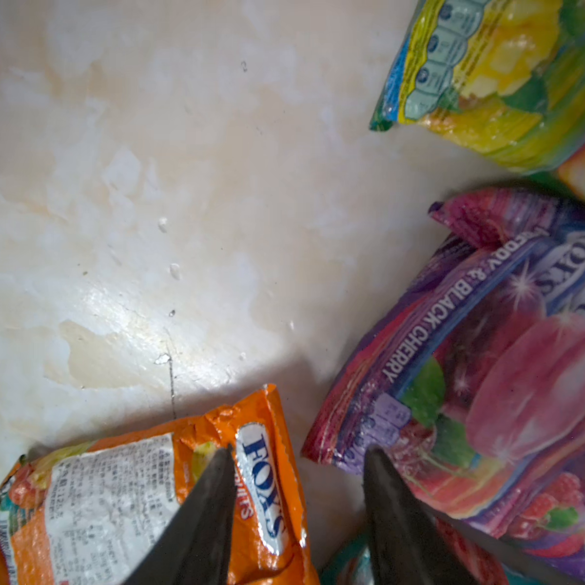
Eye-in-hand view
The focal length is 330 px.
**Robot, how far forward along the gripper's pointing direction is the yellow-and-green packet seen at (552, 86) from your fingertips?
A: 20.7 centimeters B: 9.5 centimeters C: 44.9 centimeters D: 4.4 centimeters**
D

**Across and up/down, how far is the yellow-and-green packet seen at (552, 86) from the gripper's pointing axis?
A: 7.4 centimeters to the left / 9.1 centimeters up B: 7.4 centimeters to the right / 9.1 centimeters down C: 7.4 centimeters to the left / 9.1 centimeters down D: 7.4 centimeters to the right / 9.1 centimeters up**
D

